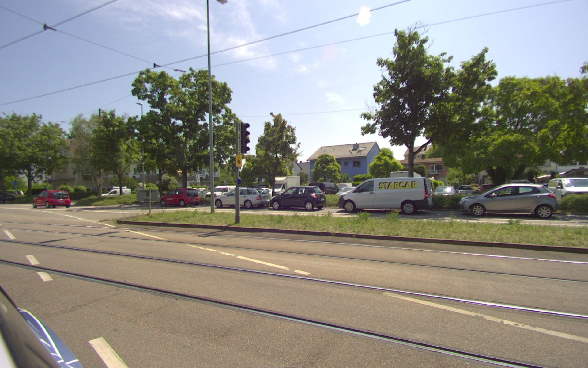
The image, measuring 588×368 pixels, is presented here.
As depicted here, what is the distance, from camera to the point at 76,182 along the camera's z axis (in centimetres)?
5047

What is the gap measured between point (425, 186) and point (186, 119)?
18.6 m

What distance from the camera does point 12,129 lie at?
141 feet

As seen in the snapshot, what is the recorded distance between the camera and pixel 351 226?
9426 millimetres

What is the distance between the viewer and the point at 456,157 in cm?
3629

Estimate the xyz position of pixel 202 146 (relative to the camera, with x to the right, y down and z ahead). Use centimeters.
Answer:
(-838, -338, 2937)

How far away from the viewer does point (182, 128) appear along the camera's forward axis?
2716 cm

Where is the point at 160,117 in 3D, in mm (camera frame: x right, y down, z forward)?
(-11131, -5483, 26445)

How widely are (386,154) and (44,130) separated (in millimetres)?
48974

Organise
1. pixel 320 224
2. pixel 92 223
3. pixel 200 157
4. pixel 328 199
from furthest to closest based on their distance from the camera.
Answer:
pixel 200 157 > pixel 328 199 > pixel 92 223 > pixel 320 224

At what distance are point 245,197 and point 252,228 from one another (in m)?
11.5

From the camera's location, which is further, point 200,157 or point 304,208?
point 200,157

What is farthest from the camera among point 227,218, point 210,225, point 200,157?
point 200,157

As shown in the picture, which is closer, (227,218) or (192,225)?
(192,225)

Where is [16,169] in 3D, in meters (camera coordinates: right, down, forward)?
(-36.83, -1.81, 41.26)

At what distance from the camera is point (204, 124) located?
30952 mm

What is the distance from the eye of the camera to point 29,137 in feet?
147

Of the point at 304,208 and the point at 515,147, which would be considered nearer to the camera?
the point at 304,208

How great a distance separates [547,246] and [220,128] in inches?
971

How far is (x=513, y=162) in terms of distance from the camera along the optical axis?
30.5 m

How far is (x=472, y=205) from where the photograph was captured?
1464cm

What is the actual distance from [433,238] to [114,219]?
543 inches

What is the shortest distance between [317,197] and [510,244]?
40.6ft
